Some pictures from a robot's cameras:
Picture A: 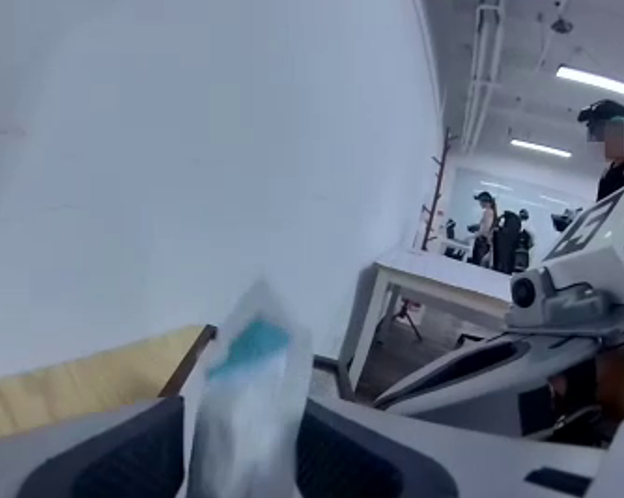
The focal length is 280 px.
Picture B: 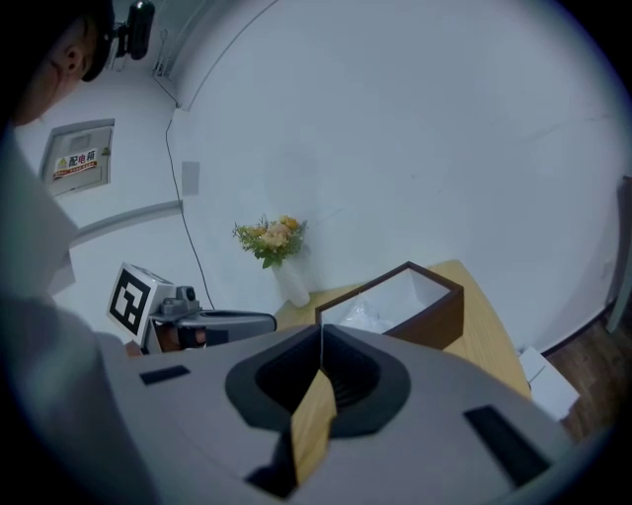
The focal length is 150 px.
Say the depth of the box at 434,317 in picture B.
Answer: 5.5 in.
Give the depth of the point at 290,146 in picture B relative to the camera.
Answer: 16.2 in.
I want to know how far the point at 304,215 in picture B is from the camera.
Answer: 18.4 in.
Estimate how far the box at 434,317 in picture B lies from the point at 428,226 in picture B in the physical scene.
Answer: 10.4 in.
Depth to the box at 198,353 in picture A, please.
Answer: 7.4 in.
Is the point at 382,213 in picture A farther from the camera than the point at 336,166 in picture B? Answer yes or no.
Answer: Yes.
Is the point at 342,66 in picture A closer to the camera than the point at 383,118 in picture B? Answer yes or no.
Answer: No.
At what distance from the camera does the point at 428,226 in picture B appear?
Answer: 12.5 in.
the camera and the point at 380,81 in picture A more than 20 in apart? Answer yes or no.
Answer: Yes.
